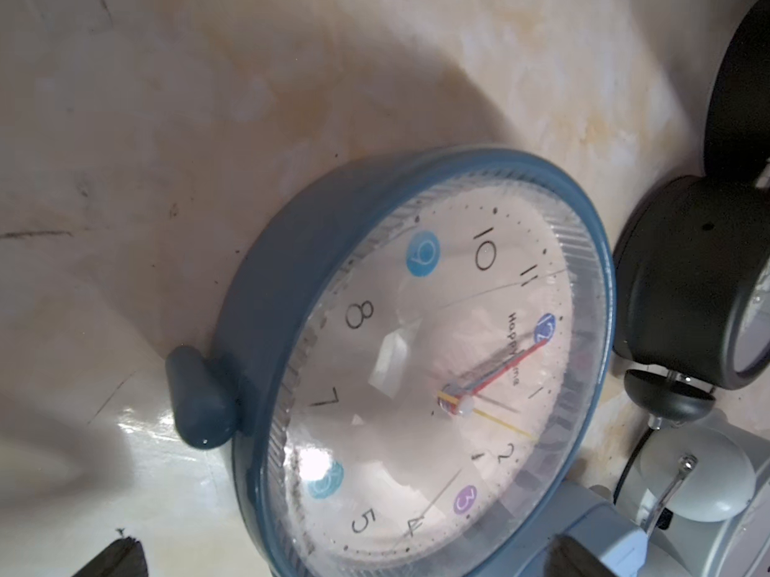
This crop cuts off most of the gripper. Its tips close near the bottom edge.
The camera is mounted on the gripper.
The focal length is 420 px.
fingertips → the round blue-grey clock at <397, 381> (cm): 4.2
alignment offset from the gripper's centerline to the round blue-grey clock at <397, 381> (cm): 1.5 right / 2.9 up
